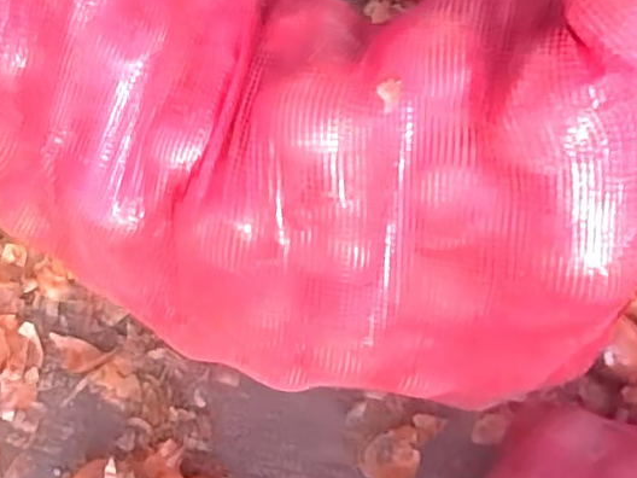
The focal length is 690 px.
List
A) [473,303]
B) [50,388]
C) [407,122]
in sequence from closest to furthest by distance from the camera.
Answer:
[407,122] < [473,303] < [50,388]

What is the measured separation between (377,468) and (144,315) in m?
0.388

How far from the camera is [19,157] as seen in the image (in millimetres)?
504

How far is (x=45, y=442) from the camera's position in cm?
82.1

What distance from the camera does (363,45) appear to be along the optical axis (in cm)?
52.1

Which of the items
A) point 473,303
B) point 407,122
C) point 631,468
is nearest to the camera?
point 407,122

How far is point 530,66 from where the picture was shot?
1.446 feet

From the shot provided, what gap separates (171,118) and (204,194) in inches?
2.52

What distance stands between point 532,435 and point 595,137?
1.475 feet

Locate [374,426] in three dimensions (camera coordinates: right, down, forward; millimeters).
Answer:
(60, 218, 887)

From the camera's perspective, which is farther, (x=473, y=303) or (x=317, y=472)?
(x=317, y=472)

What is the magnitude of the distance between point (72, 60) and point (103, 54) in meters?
0.023

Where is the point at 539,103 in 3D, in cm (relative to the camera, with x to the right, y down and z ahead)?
(13.1, -8.4, 43.6)

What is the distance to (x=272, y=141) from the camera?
18.87 inches

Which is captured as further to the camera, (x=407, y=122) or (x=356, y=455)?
(x=356, y=455)

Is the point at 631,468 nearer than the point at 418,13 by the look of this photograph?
No

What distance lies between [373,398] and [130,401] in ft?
0.960

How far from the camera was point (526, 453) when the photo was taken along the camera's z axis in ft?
2.598

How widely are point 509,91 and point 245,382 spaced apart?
0.546 metres

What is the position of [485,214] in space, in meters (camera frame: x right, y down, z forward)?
(0.110, -0.019, 0.492)

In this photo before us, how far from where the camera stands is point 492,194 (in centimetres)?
48.4

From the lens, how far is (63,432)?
32.64 inches

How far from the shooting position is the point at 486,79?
47.2cm
